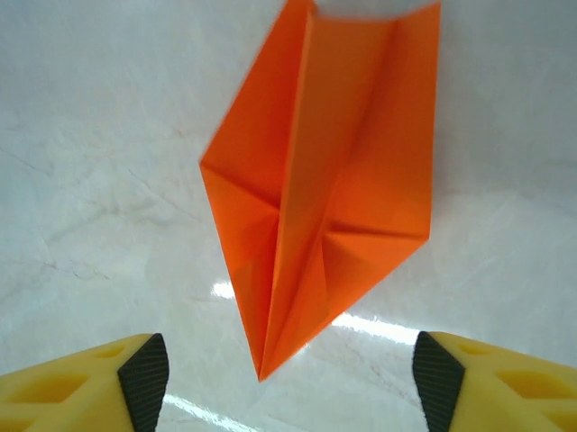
1. I want to know the distance between the gripper fingertips and the paper plane at (325, 180). A rough figure will do.
~9 centimeters.
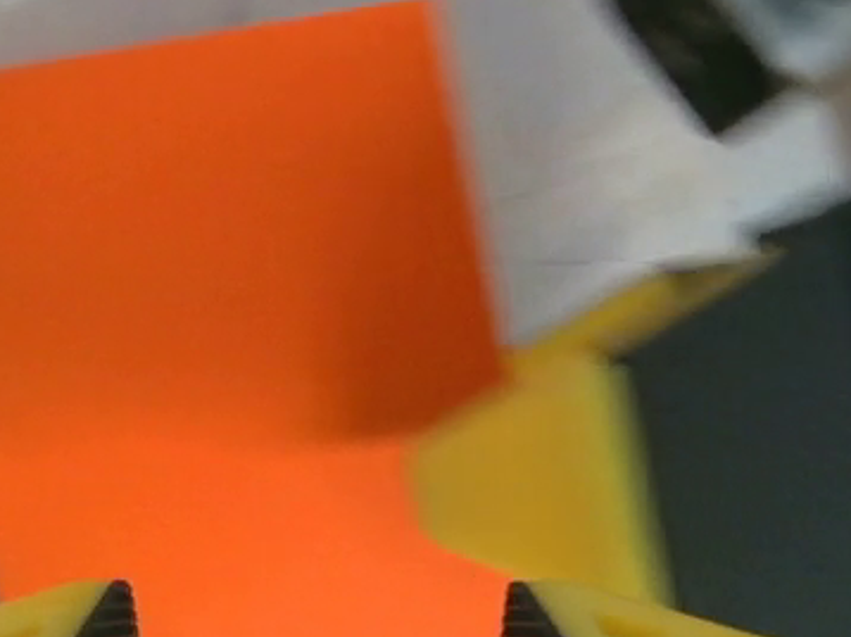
2. I want to know the distance between the gripper fingertips and the flat sheet at (207, 250). A rough figure will do.
~8 centimeters.
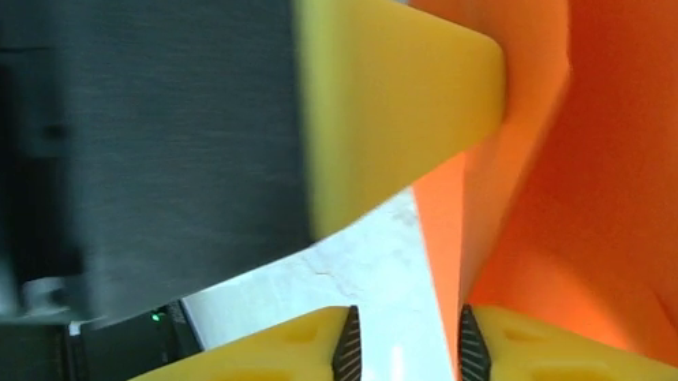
3. I want to know the distance between the gripper fingertips and the paper at (654, 75). A rough figure will do.
~6 centimeters.
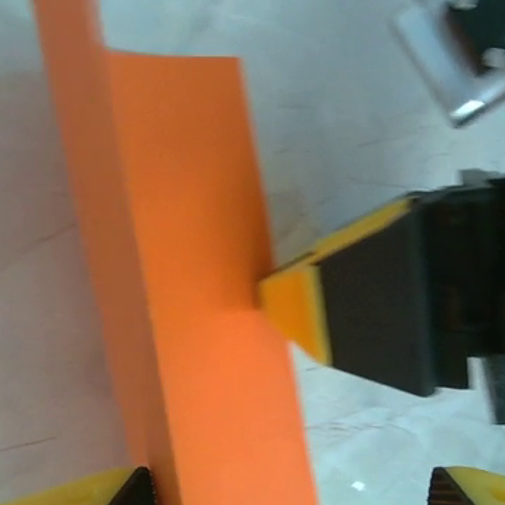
4. I want to know the distance between the gripper fingertips and the sheet at (181, 298). A rough figure will do.
~10 centimeters.
